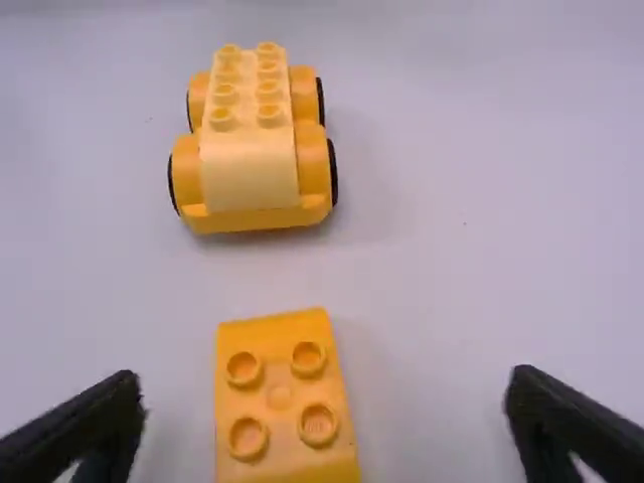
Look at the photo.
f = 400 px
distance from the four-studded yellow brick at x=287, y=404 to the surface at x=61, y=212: 136 mm.
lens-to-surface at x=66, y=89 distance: 231 mm.
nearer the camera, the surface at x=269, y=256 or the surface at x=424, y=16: The surface at x=269, y=256.
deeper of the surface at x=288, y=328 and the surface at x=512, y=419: The surface at x=288, y=328.
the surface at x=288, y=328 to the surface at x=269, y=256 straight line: 49 mm.
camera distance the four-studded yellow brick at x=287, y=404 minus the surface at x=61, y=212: -72 mm.
